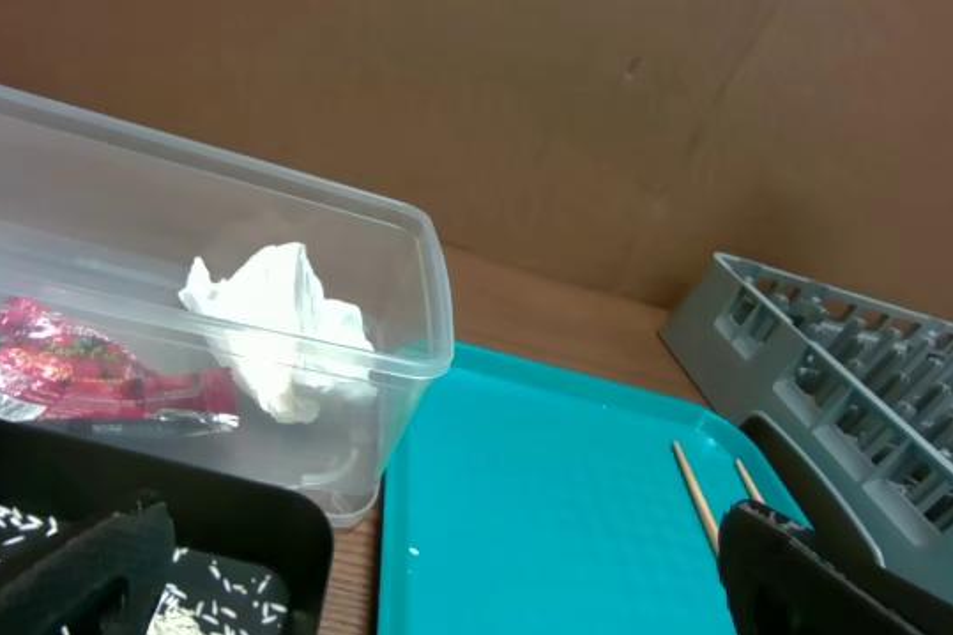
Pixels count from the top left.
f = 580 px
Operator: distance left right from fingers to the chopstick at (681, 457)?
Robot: Roughly 17.5 centimeters right for the chopstick at (681, 457).
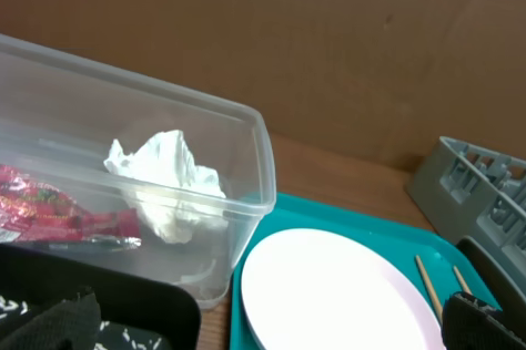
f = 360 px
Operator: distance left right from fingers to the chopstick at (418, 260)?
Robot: Roughly 17.7 centimeters right for the chopstick at (418, 260).
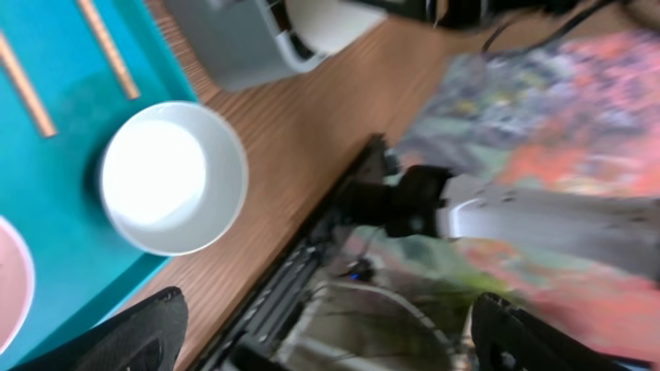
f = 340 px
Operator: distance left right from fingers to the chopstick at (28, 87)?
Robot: Roughly 19.5 centimeters left for the chopstick at (28, 87).
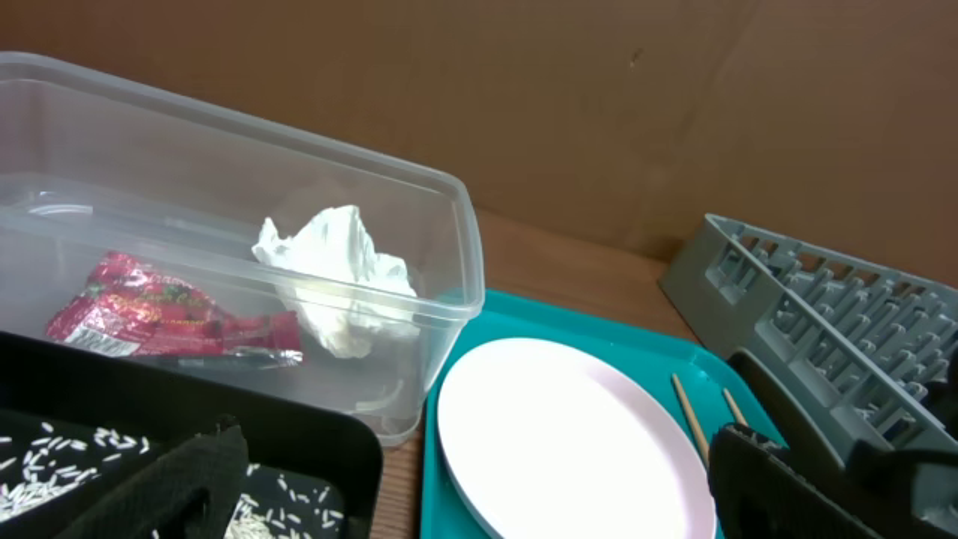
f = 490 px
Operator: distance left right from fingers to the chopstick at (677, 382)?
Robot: Roughly 17.7 centimeters right for the chopstick at (677, 382).
